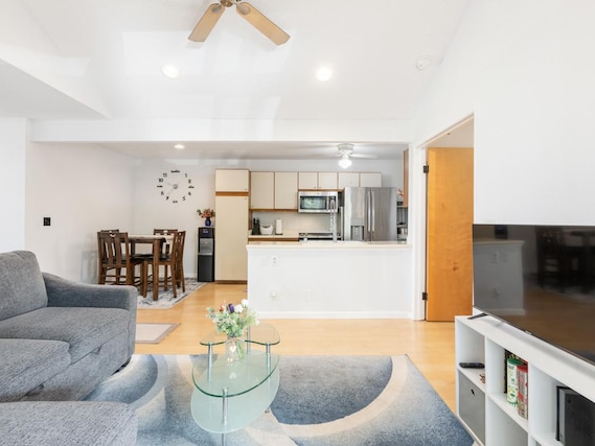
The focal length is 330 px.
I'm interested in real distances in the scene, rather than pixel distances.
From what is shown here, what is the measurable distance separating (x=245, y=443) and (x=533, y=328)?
5.00 ft

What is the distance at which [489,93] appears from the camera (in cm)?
238

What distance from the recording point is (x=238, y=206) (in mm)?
5959

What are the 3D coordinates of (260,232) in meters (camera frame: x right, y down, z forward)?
(-0.70, 0.18, 6.30)

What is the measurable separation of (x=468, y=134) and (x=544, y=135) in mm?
1934

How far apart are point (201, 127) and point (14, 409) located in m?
3.36

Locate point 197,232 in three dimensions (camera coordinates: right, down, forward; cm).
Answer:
(-199, 19, 651)

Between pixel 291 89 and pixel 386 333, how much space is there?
275 cm

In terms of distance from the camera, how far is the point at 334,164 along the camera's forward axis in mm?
6410

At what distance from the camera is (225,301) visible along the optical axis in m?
4.69

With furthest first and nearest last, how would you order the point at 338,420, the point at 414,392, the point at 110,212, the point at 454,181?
1. the point at 110,212
2. the point at 454,181
3. the point at 414,392
4. the point at 338,420

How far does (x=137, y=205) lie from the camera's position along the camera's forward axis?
651 cm

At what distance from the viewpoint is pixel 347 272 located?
13.1ft

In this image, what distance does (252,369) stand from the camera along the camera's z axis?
1.90 meters

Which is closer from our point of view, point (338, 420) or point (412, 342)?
point (338, 420)

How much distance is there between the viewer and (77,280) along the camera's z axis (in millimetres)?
4848

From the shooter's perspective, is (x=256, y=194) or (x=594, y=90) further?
(x=256, y=194)

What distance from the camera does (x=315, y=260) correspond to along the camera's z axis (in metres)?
3.99

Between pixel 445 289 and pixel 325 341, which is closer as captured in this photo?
pixel 325 341

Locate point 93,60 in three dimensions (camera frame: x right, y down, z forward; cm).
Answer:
(-197, -158, 316)

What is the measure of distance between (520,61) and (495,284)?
4.49 ft

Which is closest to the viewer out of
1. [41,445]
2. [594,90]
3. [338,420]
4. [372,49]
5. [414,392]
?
[41,445]

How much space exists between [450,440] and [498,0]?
9.16ft
